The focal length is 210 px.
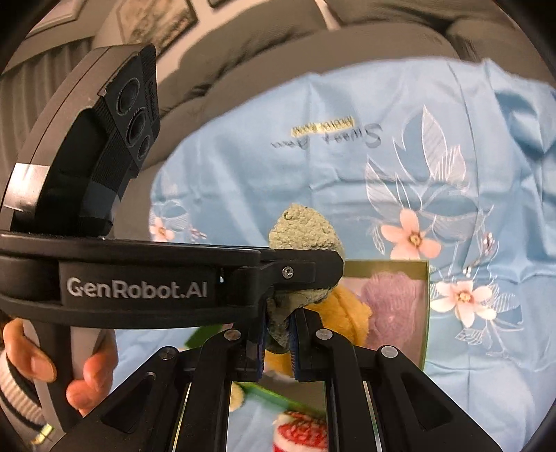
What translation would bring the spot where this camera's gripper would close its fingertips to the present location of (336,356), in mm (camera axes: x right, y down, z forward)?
(19, 3, -67)

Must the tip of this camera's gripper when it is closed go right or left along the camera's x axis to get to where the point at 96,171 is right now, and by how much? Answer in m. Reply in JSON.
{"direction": "left", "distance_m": 0.070}

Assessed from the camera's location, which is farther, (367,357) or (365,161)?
(365,161)

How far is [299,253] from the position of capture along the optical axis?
89 mm

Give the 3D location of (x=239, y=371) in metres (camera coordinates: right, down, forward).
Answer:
(-0.013, 0.047, 0.064)

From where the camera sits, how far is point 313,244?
10.7cm

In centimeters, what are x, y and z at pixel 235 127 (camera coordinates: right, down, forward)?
(-7.6, -20.9, 36.4)

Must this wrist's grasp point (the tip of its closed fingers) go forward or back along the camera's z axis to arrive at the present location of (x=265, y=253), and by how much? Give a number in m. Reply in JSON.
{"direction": "back", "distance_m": 0.046}

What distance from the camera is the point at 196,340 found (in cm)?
25.2

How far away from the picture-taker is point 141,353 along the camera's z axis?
1.060ft

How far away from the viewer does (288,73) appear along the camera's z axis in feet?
1.240

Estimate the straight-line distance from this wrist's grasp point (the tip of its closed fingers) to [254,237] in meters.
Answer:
0.281

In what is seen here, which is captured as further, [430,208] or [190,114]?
[190,114]

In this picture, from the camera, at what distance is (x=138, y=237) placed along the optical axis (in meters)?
0.629

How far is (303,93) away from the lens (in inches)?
11.62

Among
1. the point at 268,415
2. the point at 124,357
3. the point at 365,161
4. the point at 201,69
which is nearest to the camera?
the point at 268,415

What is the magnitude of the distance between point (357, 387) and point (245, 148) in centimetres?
37.9

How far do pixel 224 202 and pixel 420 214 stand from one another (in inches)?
13.51

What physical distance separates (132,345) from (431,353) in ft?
1.744

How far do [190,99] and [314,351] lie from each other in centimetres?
81.5

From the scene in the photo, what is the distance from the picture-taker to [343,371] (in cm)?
5.4

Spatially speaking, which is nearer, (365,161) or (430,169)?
(430,169)

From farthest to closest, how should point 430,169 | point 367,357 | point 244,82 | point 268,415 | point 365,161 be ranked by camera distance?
point 244,82 > point 365,161 > point 430,169 > point 268,415 > point 367,357

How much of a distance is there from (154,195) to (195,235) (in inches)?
7.64

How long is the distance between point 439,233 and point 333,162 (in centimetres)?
17.7

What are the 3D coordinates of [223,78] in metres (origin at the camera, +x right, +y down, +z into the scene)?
(-0.153, -0.467, 0.488)

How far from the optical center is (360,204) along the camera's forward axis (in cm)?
27.5
